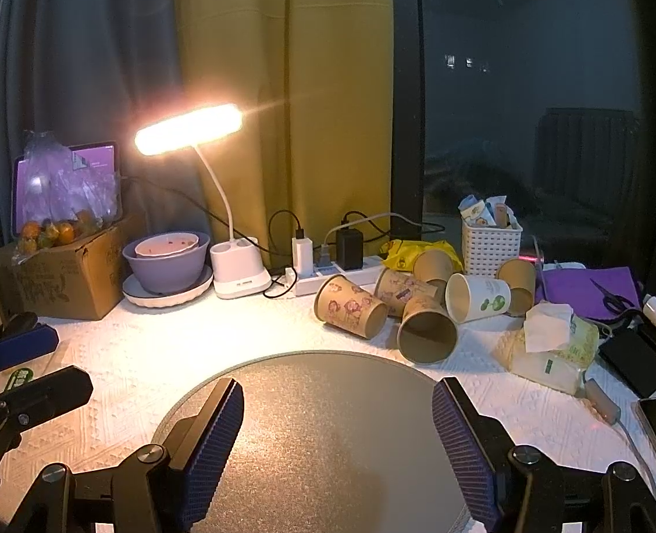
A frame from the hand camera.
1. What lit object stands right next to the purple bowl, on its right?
Lamp
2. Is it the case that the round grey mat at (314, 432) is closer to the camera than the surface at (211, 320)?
yes
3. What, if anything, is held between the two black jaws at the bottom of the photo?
Nothing
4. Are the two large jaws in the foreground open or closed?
Open
